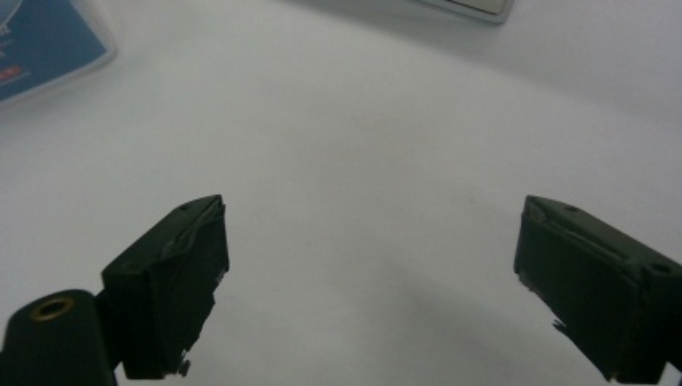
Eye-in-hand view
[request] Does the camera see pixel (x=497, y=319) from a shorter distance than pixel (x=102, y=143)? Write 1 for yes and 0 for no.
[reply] 1
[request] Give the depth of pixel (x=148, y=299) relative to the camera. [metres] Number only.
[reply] 0.062
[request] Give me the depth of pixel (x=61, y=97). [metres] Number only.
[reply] 0.200
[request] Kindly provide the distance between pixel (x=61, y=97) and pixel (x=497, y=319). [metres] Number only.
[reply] 0.254
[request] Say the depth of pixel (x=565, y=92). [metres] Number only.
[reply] 0.195
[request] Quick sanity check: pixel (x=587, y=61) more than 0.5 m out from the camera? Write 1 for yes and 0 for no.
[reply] 0
